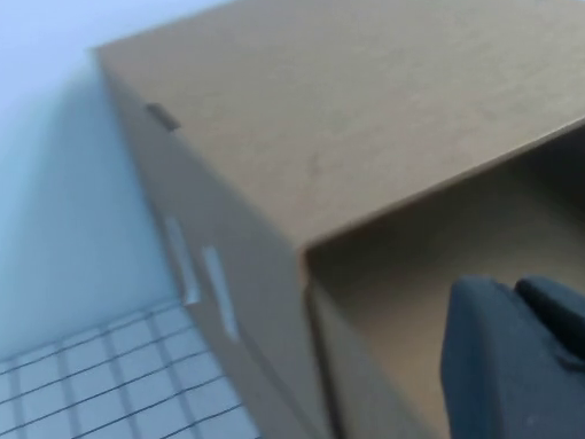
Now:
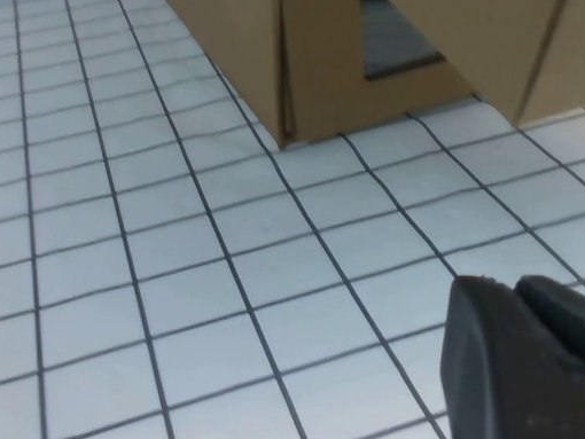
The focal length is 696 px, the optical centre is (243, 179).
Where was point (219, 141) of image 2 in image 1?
out of view
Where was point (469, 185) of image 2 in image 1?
out of view
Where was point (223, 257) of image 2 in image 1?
out of view
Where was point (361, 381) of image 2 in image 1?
out of view
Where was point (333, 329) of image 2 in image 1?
out of view
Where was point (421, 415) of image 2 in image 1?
out of view
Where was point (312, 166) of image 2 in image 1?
out of view
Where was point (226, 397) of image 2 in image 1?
out of view
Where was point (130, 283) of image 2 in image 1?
out of view
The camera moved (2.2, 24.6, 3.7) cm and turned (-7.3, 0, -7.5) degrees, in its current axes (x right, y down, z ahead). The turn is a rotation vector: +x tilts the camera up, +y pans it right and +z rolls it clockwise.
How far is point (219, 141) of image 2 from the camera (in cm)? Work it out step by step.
Same point in image 1: out of view, so can't triangulate
Estimated depth ~ 46.6 cm
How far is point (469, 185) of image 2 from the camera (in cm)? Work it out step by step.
Same point in image 1: out of view, so can't triangulate
Estimated depth ~ 39.5 cm
